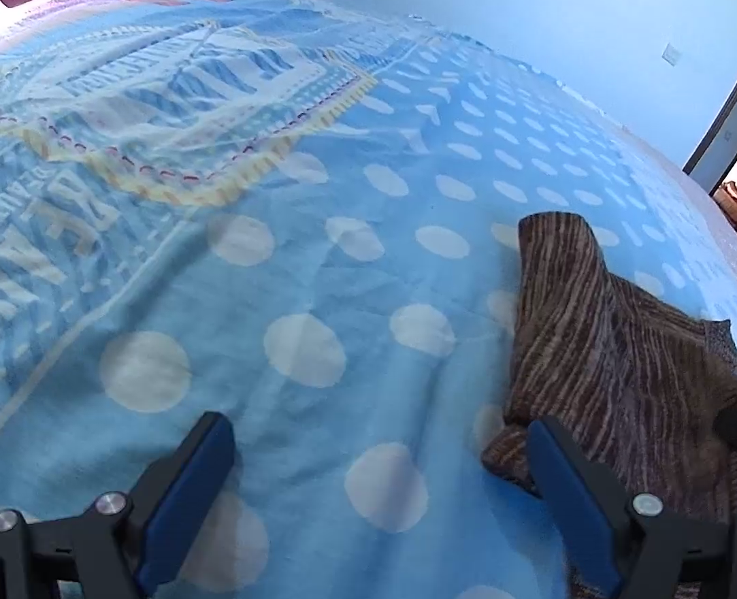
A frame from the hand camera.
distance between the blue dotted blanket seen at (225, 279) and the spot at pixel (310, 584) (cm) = 10.9
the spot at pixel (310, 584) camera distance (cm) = 9.1
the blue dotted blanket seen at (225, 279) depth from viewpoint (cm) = 15.1
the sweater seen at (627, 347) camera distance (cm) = 19.7
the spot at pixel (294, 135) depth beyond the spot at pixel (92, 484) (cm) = 16.0
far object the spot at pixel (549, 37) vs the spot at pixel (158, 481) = spot at pixel (549, 37)
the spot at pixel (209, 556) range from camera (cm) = 8.7
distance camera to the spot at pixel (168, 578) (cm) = 6.2
